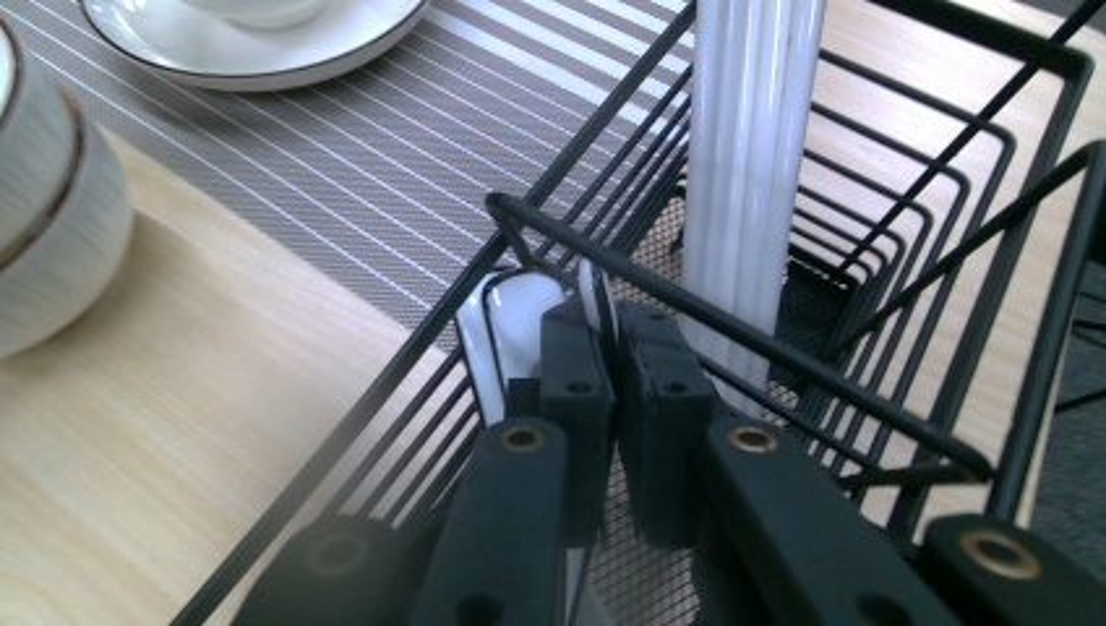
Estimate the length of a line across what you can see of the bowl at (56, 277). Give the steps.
Physical span ≈ 7.6 cm
Edges: (29, 344), (106, 142)
Span in pixels = √((106 - 29)² + (344 - 142)²) = 216 px
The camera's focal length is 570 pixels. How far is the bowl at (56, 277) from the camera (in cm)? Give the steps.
Depth = focal length · physical span / span in pixels = 570 · 7.6 / 216 = 20.1 cm
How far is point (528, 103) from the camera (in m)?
0.29
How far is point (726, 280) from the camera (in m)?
0.15
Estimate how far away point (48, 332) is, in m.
0.20
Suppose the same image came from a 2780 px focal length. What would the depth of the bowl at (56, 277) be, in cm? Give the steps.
Depth = focal length · physical span / span in pixels = 2780 · 7.6 / 216 = 97.8 cm
